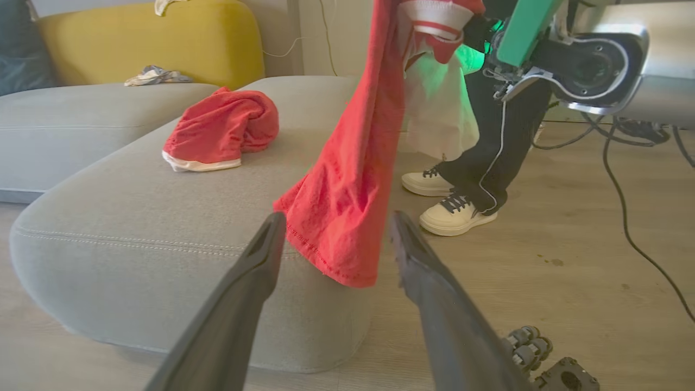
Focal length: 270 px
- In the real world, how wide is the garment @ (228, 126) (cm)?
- Approximately 11.0 centimetres.
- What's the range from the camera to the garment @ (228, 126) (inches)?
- Looks like 16.3 inches.
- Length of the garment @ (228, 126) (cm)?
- Around 18.4 centimetres, longest side.
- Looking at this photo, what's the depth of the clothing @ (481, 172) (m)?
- The camera is 0.754 metres from the clothing @ (481, 172).
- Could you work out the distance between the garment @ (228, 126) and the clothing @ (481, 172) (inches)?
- Roughly 26.2 inches.
